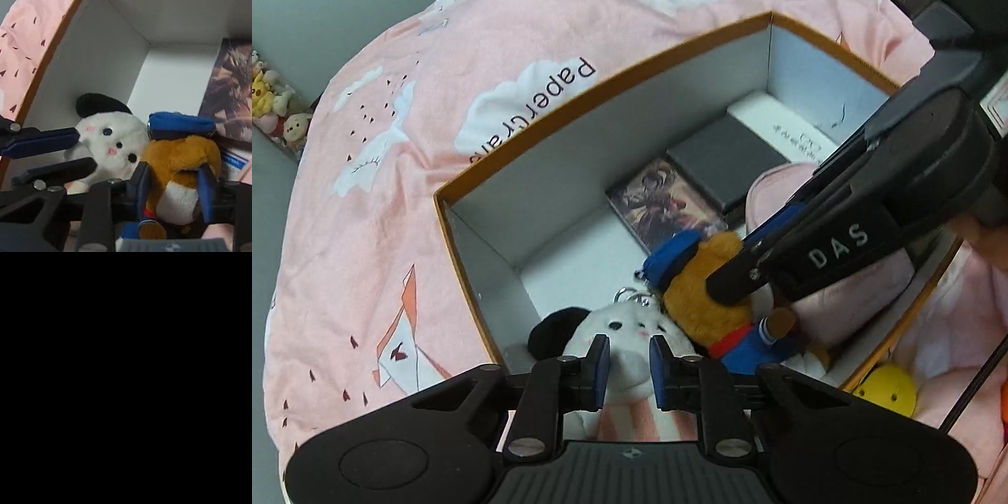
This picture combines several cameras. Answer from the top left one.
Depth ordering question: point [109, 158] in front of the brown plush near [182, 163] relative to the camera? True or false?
False
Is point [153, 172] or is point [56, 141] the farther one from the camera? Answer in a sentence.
Of point [153, 172] and point [56, 141], the camera is farther from point [56, 141].
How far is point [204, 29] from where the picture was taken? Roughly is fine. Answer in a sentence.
The camera is separated from point [204, 29] by 227 mm.
